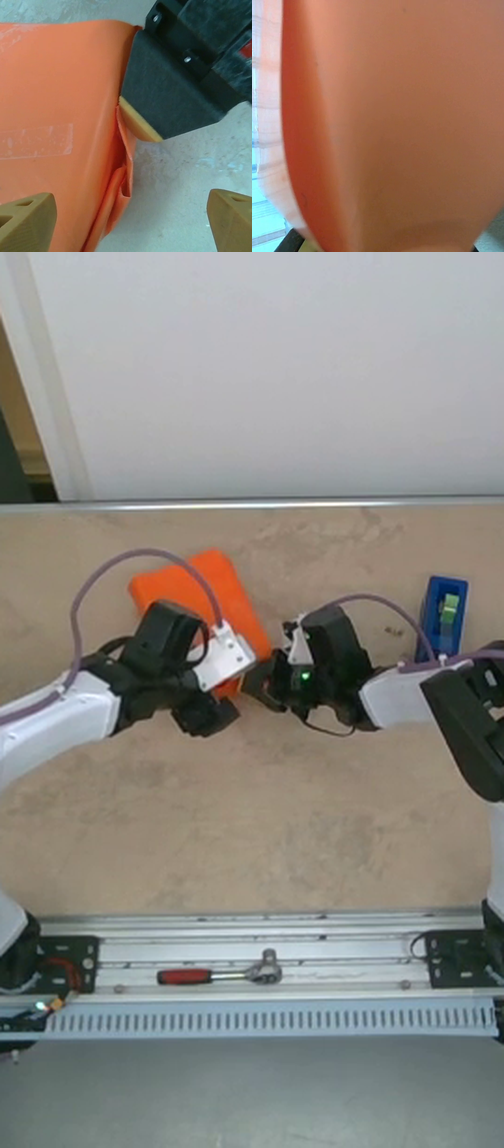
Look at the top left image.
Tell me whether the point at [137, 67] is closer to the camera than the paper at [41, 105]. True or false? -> true
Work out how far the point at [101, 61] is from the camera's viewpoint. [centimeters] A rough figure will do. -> 12 centimeters
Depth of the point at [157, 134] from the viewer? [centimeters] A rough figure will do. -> 12 centimeters
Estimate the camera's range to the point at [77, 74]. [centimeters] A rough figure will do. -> 13 centimeters
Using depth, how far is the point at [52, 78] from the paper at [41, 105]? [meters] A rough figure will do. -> 0.02 meters
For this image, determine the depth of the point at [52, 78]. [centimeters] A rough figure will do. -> 13 centimeters
